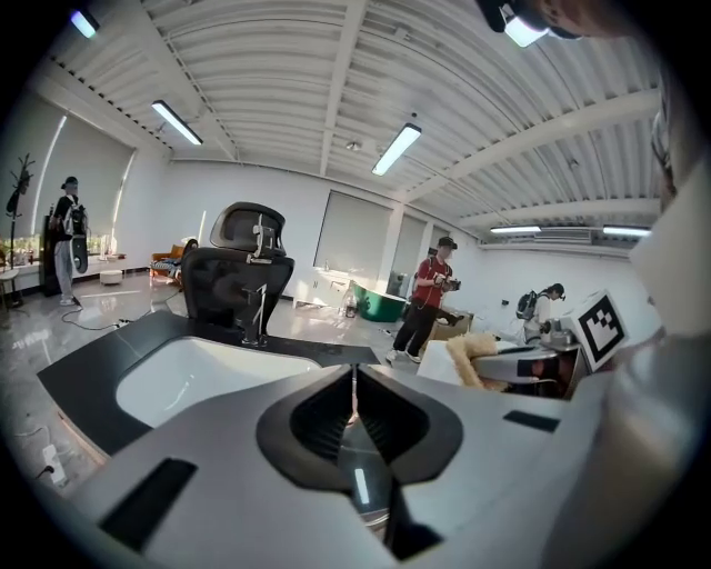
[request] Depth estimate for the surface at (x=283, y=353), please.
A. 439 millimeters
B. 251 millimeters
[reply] A
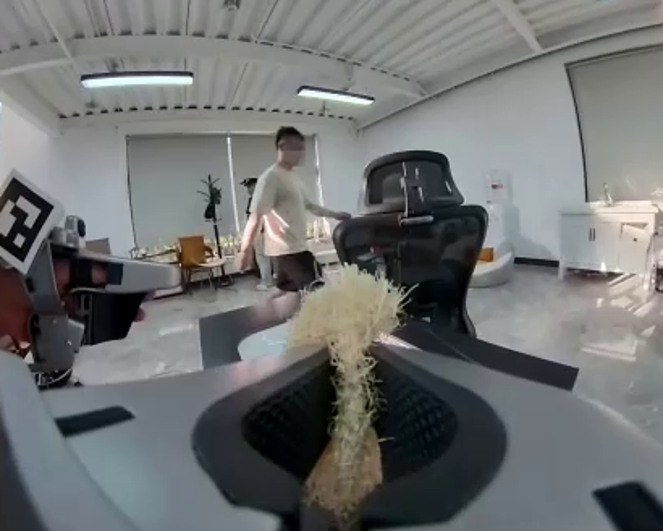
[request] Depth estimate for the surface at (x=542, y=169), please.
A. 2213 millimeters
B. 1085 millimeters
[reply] A
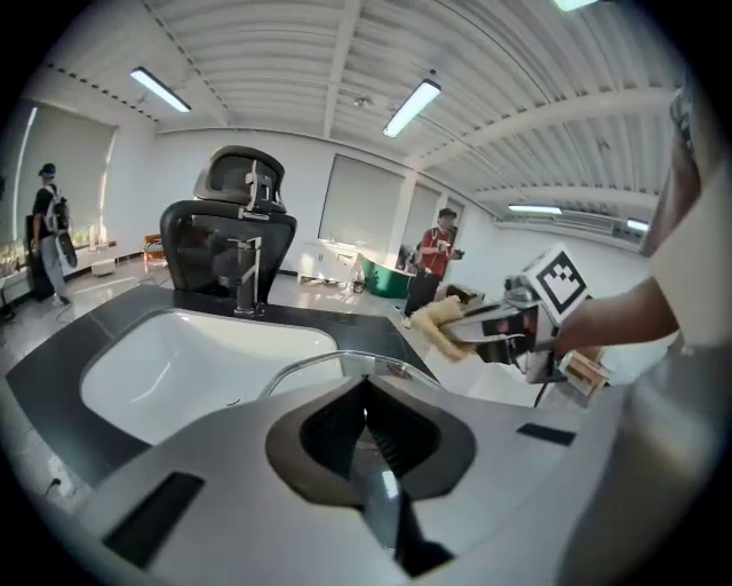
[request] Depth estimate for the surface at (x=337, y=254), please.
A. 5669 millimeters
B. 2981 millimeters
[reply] B
